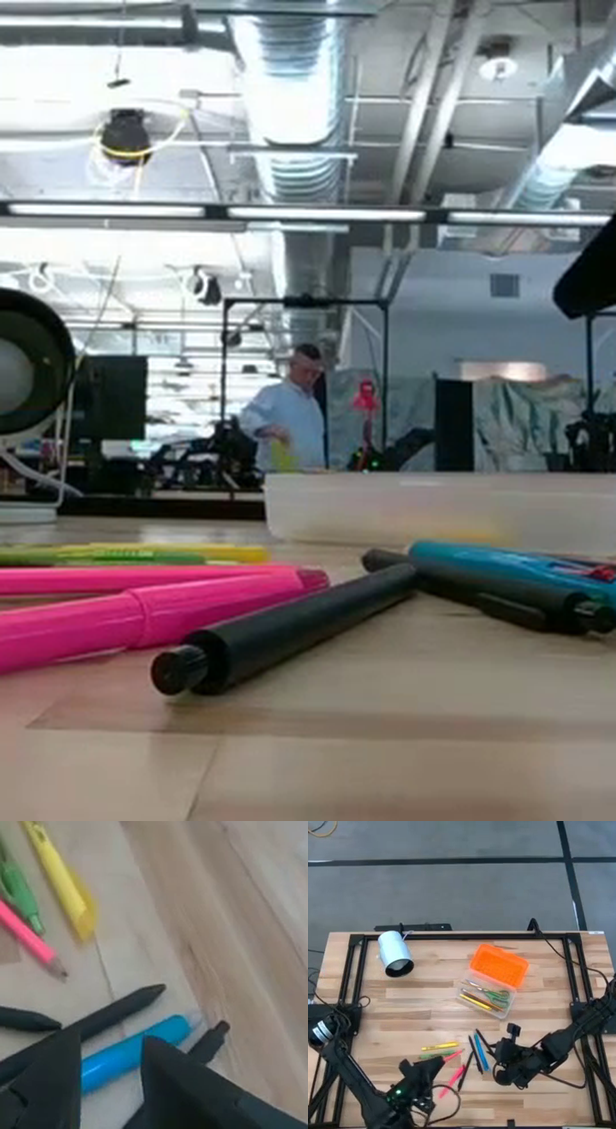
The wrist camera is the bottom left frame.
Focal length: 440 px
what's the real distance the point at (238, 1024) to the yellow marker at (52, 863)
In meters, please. Straight line: 0.140 m.
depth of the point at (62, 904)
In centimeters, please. Its depth is about 25.0 cm.
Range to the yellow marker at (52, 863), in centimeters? It's about 25.5 cm away.
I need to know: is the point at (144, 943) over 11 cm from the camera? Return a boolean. True
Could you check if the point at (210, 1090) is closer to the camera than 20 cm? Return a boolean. True
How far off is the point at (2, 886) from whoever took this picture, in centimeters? It's roughly 23.8 cm from the lens.
